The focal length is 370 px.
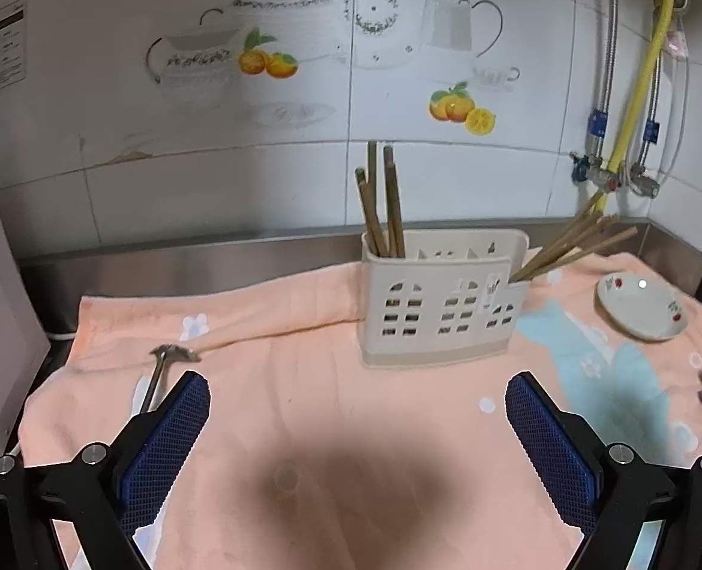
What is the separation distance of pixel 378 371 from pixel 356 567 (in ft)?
0.737

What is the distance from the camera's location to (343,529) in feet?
0.824

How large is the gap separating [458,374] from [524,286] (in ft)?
0.414

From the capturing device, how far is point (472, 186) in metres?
0.478

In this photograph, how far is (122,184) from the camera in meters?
0.372

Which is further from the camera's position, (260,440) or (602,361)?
(602,361)

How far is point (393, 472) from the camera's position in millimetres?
300

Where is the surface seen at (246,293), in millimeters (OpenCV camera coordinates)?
(-130, 11, 446)

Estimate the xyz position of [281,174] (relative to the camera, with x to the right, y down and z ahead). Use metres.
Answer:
(-0.083, -0.129, 0.416)

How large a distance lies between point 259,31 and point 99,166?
0.244m

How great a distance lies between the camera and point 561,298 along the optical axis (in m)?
0.539

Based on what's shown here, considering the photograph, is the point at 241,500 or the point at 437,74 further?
the point at 437,74

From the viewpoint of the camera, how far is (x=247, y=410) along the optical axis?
350mm

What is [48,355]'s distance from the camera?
36.8cm

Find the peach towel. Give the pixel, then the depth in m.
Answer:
[354,454], 0.316 m

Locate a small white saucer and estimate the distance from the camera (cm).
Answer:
(642, 307), 49.6 cm

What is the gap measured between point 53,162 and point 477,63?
547mm

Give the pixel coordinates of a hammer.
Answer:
(159, 379)

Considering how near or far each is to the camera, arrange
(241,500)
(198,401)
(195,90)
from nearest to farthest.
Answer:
1. (198,401)
2. (241,500)
3. (195,90)

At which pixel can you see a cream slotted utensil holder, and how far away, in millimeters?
(441, 298), 367 millimeters

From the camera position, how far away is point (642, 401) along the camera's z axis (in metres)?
0.344
